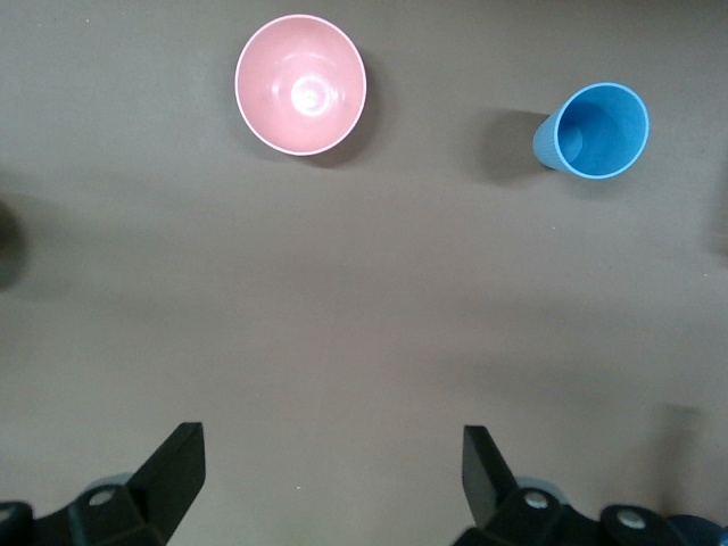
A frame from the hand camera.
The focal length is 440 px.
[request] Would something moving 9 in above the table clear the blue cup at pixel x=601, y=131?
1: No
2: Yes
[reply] 2
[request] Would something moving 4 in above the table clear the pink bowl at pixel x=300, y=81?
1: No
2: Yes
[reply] 2
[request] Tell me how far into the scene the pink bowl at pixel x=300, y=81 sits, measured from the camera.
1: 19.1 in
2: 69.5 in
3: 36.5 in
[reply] 1
